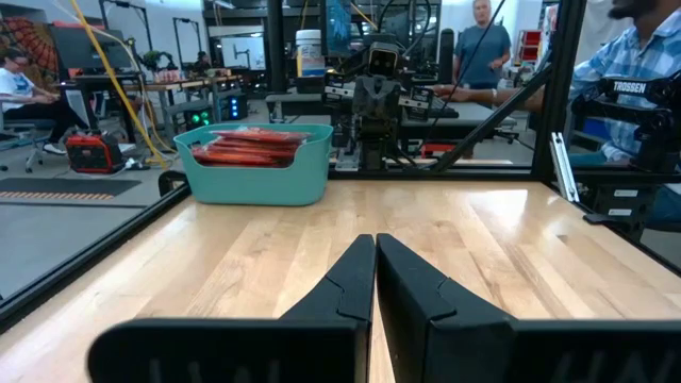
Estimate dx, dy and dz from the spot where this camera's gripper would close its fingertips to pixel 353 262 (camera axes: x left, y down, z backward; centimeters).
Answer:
(0.8, -0.3, 2.6)

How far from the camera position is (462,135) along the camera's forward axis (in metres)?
1.086

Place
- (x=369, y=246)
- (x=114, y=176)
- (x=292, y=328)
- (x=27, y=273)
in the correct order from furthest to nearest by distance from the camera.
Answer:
(x=114, y=176) → (x=27, y=273) → (x=369, y=246) → (x=292, y=328)

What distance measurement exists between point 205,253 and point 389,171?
424 mm

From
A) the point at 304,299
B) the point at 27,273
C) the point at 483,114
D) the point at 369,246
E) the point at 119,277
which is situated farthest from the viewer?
the point at 27,273

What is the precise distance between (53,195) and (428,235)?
3.672 m

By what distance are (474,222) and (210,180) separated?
44.8 centimetres

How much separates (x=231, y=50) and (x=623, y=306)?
5627mm

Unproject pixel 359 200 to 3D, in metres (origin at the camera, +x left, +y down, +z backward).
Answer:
(-0.029, 0.010, -0.643)

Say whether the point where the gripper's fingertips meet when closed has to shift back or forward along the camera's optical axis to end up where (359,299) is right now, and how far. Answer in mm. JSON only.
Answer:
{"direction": "back", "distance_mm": 44}

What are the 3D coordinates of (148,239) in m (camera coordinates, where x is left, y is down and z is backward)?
(0.287, 0.066, -0.505)

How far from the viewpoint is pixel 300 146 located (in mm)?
559

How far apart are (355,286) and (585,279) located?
44.2cm

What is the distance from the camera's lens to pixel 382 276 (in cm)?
9.1

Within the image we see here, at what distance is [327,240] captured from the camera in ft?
1.630

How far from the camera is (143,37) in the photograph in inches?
187.99

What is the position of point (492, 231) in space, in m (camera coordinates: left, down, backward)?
(-0.225, 0.055, -0.520)

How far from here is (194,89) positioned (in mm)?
4716

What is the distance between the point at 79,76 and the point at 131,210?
2.150 meters

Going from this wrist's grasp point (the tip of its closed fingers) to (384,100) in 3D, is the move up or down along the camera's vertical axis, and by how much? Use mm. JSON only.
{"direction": "up", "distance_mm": 167}

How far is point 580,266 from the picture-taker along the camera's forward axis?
1.397ft

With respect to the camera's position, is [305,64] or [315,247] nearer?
[315,247]

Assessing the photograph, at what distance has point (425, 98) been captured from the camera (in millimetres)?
567

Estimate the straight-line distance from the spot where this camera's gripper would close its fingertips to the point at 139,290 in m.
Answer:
0.379

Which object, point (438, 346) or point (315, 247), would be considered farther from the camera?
point (315, 247)

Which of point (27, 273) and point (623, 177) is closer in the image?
point (623, 177)

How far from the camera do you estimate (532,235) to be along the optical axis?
50.3cm
